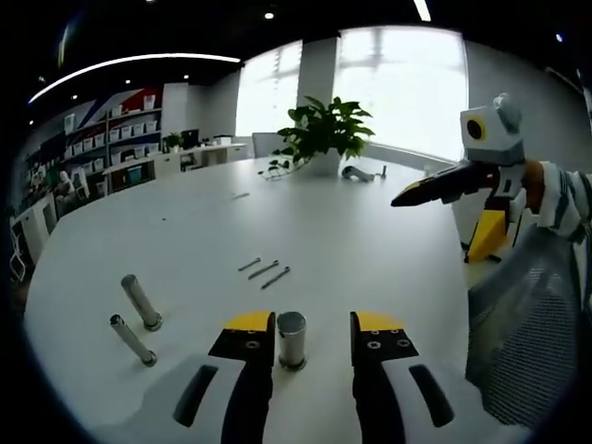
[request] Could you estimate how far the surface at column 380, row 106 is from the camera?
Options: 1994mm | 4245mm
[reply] 1994mm
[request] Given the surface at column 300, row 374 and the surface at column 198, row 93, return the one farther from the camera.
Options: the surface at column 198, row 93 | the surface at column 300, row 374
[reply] the surface at column 198, row 93
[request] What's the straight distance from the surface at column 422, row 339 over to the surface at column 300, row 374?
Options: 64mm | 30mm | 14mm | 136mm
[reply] 136mm
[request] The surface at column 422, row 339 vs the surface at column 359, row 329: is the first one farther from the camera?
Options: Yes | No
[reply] Yes
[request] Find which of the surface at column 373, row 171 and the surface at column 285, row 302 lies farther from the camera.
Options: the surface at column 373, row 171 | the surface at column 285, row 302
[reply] the surface at column 373, row 171
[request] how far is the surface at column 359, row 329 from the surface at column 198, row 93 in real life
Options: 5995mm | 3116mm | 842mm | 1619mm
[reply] 5995mm
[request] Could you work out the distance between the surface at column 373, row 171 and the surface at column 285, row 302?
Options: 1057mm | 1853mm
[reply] 1057mm
